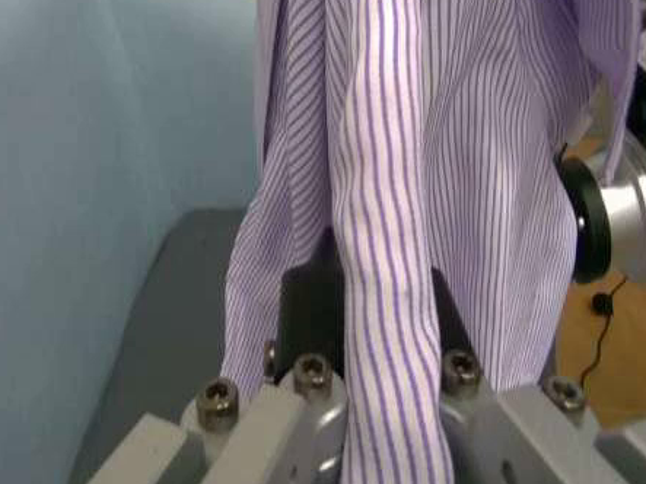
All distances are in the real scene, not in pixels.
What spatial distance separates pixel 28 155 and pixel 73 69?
4.68 inches

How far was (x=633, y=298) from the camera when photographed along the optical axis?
3.727ft

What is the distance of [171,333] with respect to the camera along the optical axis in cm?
70.3

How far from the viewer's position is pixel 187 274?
2.489ft

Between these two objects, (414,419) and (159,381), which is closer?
(414,419)

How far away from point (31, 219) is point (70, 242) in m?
0.070

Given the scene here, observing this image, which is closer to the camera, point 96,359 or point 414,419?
point 414,419

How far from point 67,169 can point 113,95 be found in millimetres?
127

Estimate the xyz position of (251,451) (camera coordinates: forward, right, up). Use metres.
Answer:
(0.074, -0.011, -0.025)

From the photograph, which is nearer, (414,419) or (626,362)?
(414,419)

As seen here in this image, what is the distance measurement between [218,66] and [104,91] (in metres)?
0.163

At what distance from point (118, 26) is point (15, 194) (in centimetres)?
25.2

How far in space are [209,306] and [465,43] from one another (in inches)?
23.95

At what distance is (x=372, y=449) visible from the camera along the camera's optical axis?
0.304ft

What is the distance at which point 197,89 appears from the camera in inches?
27.88

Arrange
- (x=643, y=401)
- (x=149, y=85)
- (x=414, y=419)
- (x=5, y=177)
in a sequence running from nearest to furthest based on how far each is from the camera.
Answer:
(x=414, y=419) < (x=5, y=177) < (x=149, y=85) < (x=643, y=401)

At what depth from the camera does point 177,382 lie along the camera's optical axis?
0.658 metres

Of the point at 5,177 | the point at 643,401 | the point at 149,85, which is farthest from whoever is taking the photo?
the point at 643,401

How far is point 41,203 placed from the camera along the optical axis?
1.800 ft

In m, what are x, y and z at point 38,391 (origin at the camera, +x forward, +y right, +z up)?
(0.547, -0.341, -0.135)

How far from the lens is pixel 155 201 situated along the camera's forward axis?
79.3 centimetres

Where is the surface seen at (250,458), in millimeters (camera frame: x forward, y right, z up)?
(72, -11, -25)

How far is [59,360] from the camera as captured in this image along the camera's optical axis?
22.82 inches
